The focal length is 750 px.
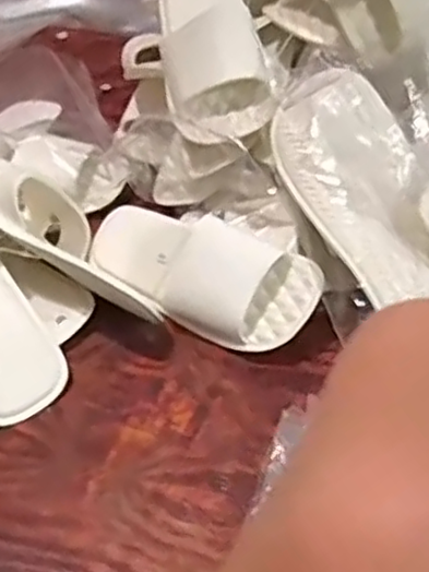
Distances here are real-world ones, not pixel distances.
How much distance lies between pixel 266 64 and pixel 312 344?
0.907 ft

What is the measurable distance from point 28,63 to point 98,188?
29.8 cm

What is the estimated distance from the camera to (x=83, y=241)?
0.750m

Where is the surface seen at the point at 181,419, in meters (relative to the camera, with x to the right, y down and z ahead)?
(-0.027, 0.110, 0.606)

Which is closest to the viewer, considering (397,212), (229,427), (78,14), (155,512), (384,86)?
(155,512)

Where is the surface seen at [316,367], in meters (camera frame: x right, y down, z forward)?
(0.087, 0.070, 0.638)

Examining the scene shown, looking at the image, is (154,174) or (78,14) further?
(78,14)

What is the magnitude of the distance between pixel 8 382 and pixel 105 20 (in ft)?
2.302

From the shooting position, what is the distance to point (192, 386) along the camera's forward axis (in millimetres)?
632

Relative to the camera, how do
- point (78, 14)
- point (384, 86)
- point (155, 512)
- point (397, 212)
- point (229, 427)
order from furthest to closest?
point (78, 14)
point (384, 86)
point (397, 212)
point (229, 427)
point (155, 512)

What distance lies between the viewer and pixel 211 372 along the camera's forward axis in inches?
25.60

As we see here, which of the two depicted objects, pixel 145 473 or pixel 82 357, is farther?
pixel 82 357

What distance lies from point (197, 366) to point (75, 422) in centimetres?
11.7

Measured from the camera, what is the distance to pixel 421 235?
25.67 inches

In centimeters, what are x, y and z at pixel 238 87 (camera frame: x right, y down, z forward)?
(2.2, -18.0, 71.1)

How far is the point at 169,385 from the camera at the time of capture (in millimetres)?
635

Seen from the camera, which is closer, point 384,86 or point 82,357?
point 82,357

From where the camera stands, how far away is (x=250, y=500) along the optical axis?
0.546 m

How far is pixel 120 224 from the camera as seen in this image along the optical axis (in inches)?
29.02

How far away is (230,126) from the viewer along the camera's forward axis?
0.711 m

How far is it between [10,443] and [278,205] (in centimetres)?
32.5

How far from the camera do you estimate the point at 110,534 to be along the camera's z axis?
1.740ft

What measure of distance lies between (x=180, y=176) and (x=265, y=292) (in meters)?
0.163
